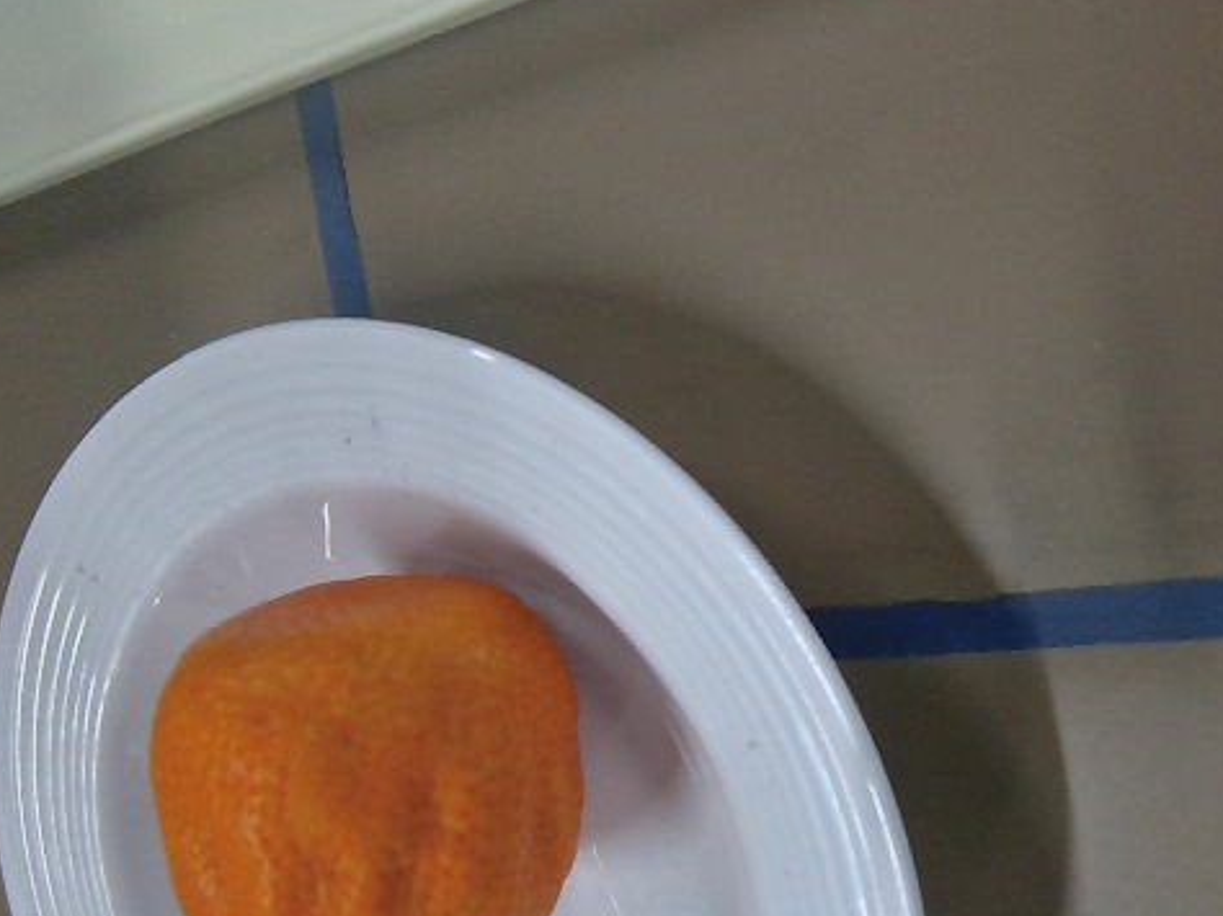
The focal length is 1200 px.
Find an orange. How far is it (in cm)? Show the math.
Position in the image: (367, 777)
Endpoints: (156, 802), (579, 775)
Size in the image = √((579 - 156)² + (802 - 775)²) = 424 px
Real size ≈ 6.8 cm
Distance from the camera = focal length × real size / size in the image = 1200 × 6.8 / 424 = 19.2 cm
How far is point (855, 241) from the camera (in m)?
0.204
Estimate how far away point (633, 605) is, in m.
0.204
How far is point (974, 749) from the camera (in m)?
0.210
